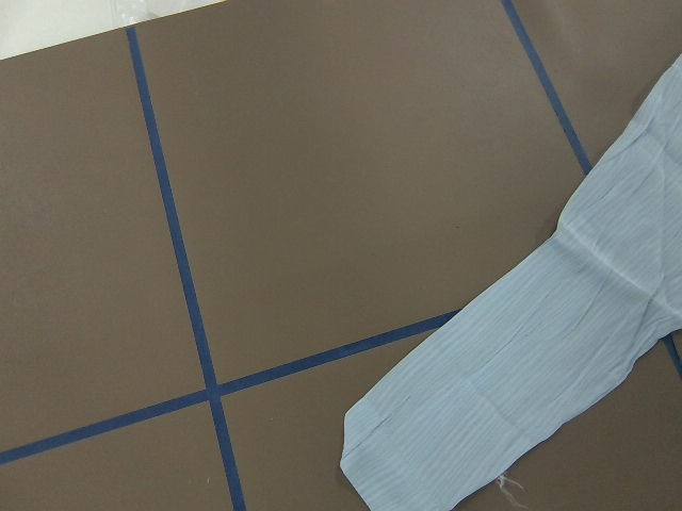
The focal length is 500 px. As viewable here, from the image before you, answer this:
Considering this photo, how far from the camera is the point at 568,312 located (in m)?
0.449

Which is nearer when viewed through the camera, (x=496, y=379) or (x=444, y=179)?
(x=496, y=379)

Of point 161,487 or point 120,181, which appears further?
point 120,181

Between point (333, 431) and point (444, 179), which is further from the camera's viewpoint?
point (444, 179)

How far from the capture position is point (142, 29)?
53.2cm

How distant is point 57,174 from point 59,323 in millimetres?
150

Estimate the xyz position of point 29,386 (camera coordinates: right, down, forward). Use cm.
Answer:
(-27.6, 11.4, 43.6)

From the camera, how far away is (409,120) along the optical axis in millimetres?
502

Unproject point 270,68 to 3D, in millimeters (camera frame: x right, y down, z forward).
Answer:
(-75, -199, 519)

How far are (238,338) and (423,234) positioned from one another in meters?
0.197

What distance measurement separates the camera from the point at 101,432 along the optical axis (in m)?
0.426

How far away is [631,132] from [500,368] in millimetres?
277

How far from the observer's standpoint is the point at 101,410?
0.431 metres

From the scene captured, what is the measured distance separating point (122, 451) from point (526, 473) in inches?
13.51

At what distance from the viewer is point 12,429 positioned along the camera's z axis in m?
0.427

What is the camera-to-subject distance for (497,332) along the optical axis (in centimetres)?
44.5

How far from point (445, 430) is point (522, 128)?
304 millimetres

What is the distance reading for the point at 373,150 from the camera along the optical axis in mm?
494

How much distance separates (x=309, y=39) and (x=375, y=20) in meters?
0.075

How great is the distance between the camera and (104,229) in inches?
18.66

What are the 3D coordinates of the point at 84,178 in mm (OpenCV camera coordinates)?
(-253, -79, 488)
